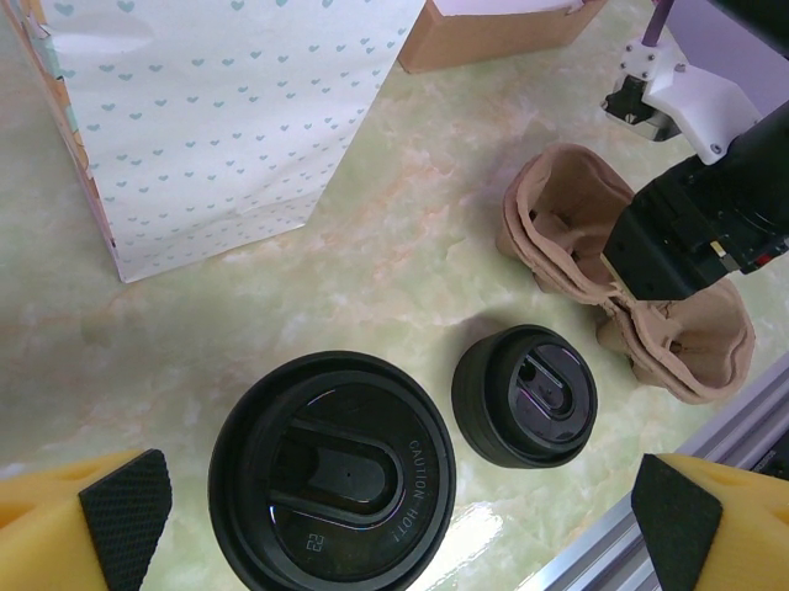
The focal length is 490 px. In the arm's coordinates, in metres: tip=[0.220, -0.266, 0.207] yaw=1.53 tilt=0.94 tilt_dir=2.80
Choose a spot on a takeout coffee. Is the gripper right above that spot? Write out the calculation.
Takeout coffee: at (331, 474)
Spot straight below the gripper: (318, 459)
Gap right in the image: about 0.004 m
Gap up in the image: about -0.005 m
Image right, in the arm's axes = (cos(yaw), sin(yaw)) = (cos(1.53), sin(1.53)) = (0.041, 0.999)
Image up, in the arm's axes = (-sin(yaw), cos(yaw)) = (-0.999, 0.041)
Move = gap right * image right + gap up * image up = 0.004 * (0.041, 0.999) + (-0.005) * (-0.999, 0.041) = (0.005, 0.004) m
Goal = tip + move = (0.220, -0.266) + (0.005, 0.004) = (0.225, -0.262) m
Distance to move = sqrt(0.005^2 + 0.004^2) = 0.006 m
Lined up (within 0.02 m)? 0.006 < 0.02, so yes
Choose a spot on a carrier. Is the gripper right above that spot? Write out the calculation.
Carrier: at (580, 235)
Spot straight below the gripper: (318, 459)
Gap right in the image: about 0.219 m
Gap up in the image: about 0.178 m
Image right, in the arm's axes = (cos(yaw), sin(yaw)) = (cos(1.53), sin(1.53)) = (0.041, 0.999)
Image up, in the arm's axes = (-sin(yaw), cos(yaw)) = (-0.999, 0.041)
Move = gap right * image right + gap up * image up = 0.219 * (0.041, 0.999) + 0.178 * (-0.999, 0.041) = (-0.169, 0.226) m
Goal = tip + move = (0.220, -0.266) + (-0.169, 0.226) = (0.051, -0.040) m
Distance to move = sqrt((-0.169)^2 + 0.226^2) = 0.282 m
Lined up (within 0.02 m)? 0.282 >= 0.02, so no
